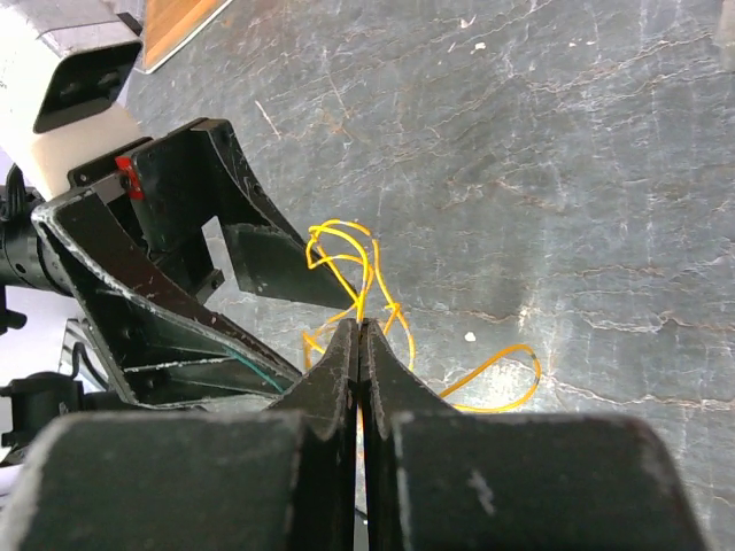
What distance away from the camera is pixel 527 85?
0.289 meters

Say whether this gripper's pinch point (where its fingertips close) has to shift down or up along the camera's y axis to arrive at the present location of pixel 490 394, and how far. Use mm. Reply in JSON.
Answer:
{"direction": "down", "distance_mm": 57}

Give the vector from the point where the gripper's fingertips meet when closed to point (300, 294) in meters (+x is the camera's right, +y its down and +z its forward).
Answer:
(-0.035, -0.008, 0.108)

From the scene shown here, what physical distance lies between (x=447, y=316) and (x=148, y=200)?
198mm

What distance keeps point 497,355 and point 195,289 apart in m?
0.186

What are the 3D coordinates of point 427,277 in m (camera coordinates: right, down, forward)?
(0.044, 0.001, 0.322)

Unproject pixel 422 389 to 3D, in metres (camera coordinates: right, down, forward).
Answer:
(0.011, 0.022, 0.088)

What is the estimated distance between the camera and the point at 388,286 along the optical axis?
0.342 metres

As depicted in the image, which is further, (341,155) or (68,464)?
(341,155)

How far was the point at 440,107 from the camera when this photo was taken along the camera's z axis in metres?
0.329

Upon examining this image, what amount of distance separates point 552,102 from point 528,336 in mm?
146

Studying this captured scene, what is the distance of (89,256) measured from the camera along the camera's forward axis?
0.526 ft

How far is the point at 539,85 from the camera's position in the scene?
284 millimetres

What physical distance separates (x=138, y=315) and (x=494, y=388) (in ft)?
0.684

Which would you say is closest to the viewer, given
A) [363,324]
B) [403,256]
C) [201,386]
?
[363,324]

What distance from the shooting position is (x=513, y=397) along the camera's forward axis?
0.275 meters

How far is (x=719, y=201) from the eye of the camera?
0.726 ft

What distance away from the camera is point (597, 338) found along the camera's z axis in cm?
24.9

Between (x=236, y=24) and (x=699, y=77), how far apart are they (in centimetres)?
46.9

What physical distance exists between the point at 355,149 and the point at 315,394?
0.318 metres

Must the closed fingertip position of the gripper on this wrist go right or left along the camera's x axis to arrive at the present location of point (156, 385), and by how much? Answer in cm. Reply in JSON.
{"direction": "left", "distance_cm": 9.5}

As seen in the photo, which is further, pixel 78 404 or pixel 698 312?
pixel 78 404

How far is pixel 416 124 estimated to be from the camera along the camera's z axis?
0.341m

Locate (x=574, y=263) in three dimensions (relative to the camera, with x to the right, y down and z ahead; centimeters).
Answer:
(12.2, -0.7, 26.1)

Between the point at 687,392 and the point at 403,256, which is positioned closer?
the point at 687,392

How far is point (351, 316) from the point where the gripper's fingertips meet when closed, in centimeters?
21.4

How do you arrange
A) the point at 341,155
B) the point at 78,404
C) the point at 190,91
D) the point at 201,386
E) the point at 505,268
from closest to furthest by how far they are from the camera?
1. the point at 201,386
2. the point at 505,268
3. the point at 341,155
4. the point at 78,404
5. the point at 190,91
